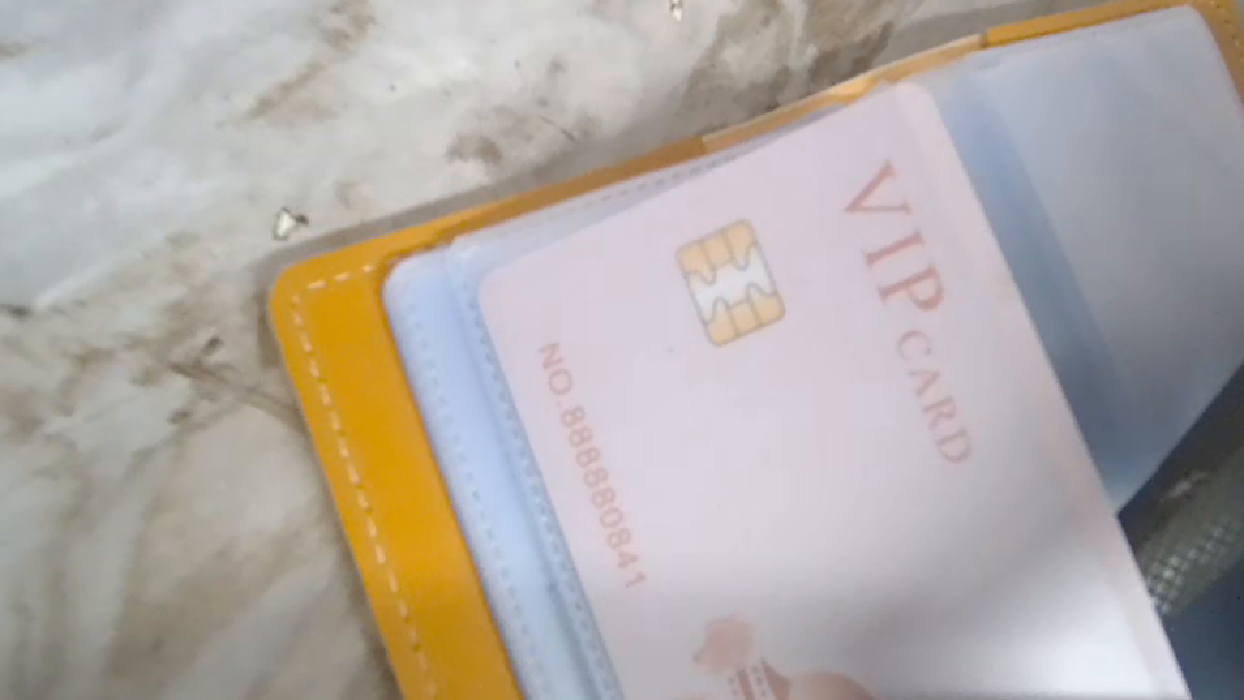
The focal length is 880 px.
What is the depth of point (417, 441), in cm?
9.8
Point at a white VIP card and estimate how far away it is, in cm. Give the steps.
Location: (886, 648)
Edges: (614, 678), (1094, 473)
Size in the image = sqrt((1094 - 614)**2 + (678 - 473)**2) = 522 px
True size ~ 5.3 cm
Depth = focal length * true size / size in the image = 880 * 5.3 / 522 = 8.9 cm
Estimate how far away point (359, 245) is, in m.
0.10
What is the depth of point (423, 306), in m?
0.10
